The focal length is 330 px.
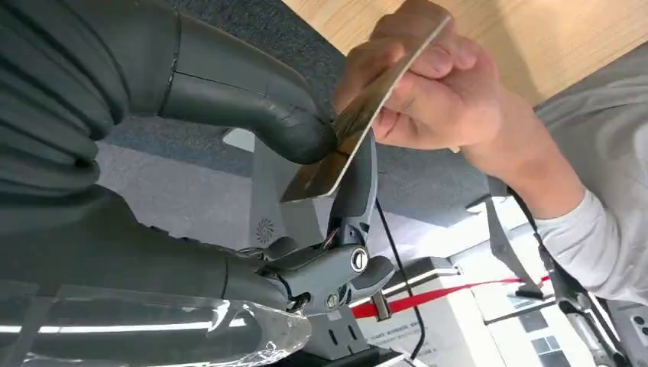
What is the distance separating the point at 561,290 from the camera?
1.55 m

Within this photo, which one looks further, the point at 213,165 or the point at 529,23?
the point at 213,165

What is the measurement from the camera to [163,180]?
1.70m

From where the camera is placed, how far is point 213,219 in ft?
7.20

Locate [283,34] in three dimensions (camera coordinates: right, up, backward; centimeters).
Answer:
(-14.7, 53.7, -117.0)

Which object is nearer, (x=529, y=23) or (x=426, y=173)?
(x=529, y=23)

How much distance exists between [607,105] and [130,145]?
62.62 inches

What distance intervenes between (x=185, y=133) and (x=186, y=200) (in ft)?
1.97

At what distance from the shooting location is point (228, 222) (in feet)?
7.55

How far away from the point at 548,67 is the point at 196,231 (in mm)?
2258

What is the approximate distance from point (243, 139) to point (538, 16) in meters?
1.34

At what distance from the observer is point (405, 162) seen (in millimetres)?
2282

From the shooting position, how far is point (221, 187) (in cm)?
190.3

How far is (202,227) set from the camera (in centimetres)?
225.4

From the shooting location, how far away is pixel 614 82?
1.955ft

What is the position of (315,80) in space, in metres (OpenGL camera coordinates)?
(-0.039, 0.447, -1.404)

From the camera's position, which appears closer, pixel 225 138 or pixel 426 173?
pixel 225 138
